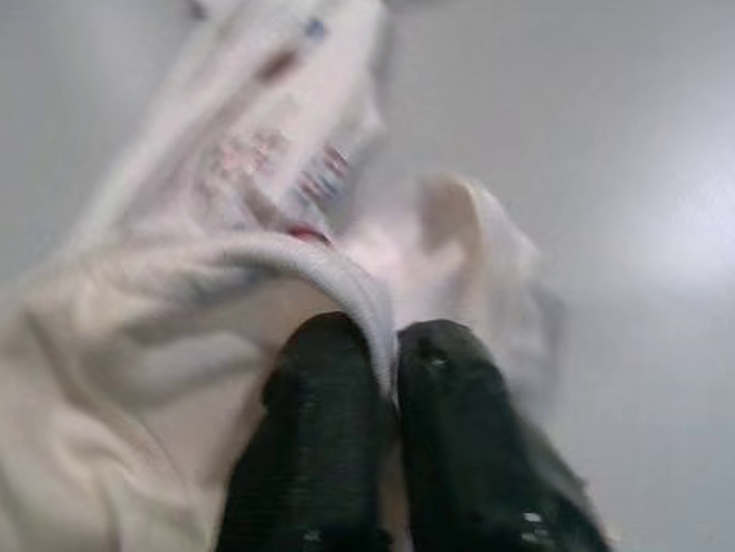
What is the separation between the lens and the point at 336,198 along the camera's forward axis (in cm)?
23.7

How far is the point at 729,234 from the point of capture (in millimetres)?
199

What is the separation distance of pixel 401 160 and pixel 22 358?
16.9cm

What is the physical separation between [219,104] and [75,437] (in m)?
0.18

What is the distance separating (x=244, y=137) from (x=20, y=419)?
159 millimetres

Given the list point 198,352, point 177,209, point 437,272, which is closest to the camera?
point 198,352

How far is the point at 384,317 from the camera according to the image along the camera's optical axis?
0.09 metres

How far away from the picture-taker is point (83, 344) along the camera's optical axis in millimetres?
110

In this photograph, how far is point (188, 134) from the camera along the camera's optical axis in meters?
0.25

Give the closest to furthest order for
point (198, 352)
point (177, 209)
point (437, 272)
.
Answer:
point (198, 352) → point (437, 272) → point (177, 209)

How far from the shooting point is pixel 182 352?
10.8 cm

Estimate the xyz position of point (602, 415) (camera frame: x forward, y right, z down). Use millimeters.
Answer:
(163, 59, 35)

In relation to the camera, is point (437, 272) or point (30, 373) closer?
point (30, 373)

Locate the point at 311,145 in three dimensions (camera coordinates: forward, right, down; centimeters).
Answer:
(24.2, -2.2, -5.0)

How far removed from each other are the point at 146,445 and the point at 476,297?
3.50 inches

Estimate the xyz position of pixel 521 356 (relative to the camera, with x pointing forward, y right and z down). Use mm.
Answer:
(170, 40, 21)

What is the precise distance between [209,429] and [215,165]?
15.3 cm

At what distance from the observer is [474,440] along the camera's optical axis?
0.07 m

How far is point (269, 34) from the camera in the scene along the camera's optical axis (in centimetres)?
29.2

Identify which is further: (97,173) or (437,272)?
(97,173)

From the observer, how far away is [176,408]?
0.359 feet

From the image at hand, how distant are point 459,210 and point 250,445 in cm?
11.8

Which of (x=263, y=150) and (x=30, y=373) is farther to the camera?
(x=263, y=150)
